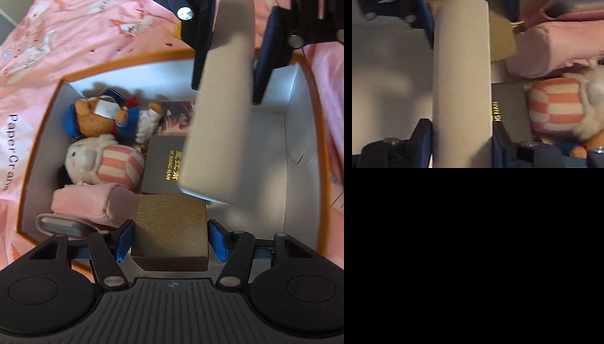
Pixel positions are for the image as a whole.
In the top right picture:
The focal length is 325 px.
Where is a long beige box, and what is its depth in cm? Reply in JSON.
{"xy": [463, 71], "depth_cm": 14.0}
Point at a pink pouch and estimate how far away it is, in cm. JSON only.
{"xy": [567, 46], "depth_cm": 28.0}
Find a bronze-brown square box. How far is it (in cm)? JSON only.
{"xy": [504, 37], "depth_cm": 25.1}
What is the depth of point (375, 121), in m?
0.28
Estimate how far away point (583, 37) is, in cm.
29.1
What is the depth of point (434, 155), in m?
0.13
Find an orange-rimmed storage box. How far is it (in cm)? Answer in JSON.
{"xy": [377, 71], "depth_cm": 30.7}
